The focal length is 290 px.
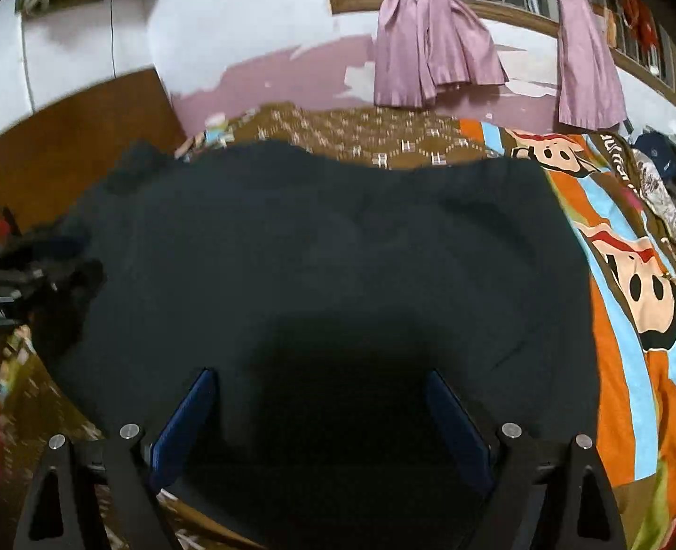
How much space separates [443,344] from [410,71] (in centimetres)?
105.2

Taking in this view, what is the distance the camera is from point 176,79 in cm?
101.5

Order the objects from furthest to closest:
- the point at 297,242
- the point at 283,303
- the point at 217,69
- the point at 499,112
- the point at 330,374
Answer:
the point at 217,69, the point at 499,112, the point at 297,242, the point at 283,303, the point at 330,374

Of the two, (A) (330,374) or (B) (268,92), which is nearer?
(A) (330,374)

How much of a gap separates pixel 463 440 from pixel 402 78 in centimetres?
110.9

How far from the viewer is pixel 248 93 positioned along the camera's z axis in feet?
3.479

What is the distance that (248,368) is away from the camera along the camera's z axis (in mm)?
115

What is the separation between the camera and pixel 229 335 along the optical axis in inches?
4.92

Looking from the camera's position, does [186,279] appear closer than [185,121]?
Yes

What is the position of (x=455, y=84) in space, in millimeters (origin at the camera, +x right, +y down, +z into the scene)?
(426, -682, 804)

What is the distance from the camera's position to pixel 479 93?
853 mm

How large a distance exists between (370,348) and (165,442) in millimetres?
85

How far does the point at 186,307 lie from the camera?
13.7cm

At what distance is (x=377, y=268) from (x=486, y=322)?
0.059 metres

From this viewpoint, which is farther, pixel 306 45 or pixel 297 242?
pixel 306 45

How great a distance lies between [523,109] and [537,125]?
9.4 cm

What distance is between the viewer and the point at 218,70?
3.241 ft

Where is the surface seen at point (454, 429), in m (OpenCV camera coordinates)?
(0.039, 0.049, 0.079)

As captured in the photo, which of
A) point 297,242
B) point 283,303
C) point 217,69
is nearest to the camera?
point 283,303

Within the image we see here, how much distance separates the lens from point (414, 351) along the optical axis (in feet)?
0.379

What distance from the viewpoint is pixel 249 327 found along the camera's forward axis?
0.127 metres

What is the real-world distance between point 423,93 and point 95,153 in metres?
1.220

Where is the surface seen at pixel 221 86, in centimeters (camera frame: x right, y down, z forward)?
(-51.2, -87.3, 104.4)
